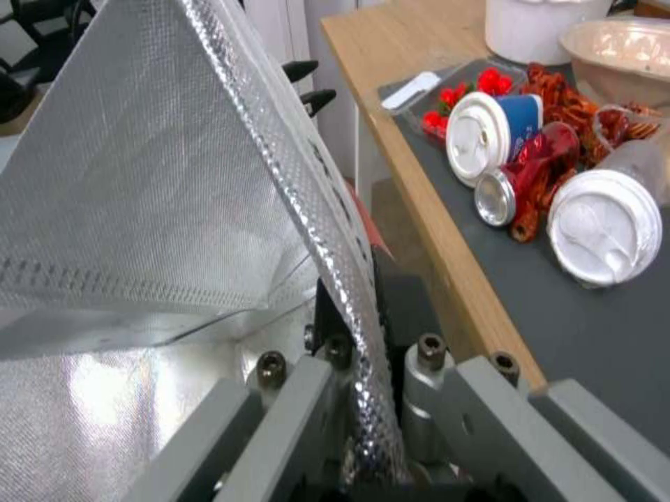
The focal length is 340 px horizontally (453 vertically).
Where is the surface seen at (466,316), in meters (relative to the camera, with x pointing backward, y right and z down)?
(-0.337, 0.129, 0.048)

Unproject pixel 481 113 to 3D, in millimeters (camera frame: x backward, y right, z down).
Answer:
(-397, 171, -123)

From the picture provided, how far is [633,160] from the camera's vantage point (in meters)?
0.333

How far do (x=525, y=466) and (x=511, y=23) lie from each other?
0.673 metres

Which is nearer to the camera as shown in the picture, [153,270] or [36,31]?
[153,270]

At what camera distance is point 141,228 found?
0.579ft

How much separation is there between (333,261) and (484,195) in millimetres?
343

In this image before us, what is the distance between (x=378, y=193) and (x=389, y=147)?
3.503ft

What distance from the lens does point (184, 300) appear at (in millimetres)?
216

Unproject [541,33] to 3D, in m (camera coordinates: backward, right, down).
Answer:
(-0.561, 0.344, -0.277)

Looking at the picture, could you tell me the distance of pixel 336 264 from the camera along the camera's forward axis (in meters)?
0.090

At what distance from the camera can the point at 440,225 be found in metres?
0.407

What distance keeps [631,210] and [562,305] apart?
85 millimetres

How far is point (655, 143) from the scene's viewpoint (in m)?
0.367

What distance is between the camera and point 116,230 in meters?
0.168

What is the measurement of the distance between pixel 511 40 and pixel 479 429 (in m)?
0.675

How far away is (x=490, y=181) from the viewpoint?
1.219 ft

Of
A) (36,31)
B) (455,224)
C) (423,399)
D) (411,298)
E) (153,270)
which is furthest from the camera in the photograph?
(36,31)

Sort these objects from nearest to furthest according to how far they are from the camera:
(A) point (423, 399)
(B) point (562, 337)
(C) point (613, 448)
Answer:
(C) point (613, 448) → (A) point (423, 399) → (B) point (562, 337)

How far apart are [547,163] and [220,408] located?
401 millimetres

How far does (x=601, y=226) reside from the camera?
0.996ft

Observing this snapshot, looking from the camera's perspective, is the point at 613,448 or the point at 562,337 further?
the point at 562,337

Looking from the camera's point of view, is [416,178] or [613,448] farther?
[416,178]
